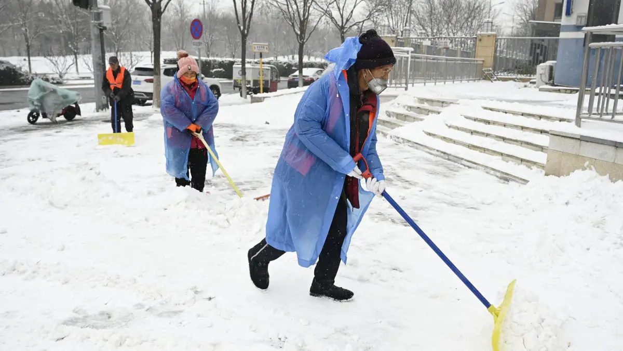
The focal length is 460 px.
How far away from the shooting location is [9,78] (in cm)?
2759

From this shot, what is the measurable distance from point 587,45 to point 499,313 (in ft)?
13.8

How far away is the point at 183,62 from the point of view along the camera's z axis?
16.7ft

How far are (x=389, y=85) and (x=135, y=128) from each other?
23.4 ft

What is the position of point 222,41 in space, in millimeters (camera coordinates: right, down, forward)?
(-14807, -22275, 77000)

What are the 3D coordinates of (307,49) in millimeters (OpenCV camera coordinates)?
(-736, -20945, 77188)

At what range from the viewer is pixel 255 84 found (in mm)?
26156

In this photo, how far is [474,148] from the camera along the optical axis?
321 inches

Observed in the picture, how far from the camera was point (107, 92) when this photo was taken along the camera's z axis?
32.8ft

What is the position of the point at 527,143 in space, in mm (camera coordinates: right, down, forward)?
(3410, -501, 7320)

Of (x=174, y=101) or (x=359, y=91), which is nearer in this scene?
(x=359, y=91)

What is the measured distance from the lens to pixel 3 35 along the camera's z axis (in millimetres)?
52406

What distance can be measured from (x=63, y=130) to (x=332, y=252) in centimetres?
992

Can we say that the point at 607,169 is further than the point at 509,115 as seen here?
No

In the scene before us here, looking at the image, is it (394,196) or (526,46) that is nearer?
(394,196)

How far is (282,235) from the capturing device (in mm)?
3105

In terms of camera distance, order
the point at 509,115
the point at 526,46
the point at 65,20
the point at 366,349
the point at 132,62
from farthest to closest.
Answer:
1. the point at 65,20
2. the point at 132,62
3. the point at 526,46
4. the point at 509,115
5. the point at 366,349

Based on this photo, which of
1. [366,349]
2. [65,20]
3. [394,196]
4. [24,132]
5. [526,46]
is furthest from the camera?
[65,20]

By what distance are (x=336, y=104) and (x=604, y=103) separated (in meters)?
4.51

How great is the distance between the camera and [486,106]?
355 inches

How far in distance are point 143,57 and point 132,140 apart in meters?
54.2

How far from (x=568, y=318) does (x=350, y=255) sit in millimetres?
1768

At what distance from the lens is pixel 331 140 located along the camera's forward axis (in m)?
2.80
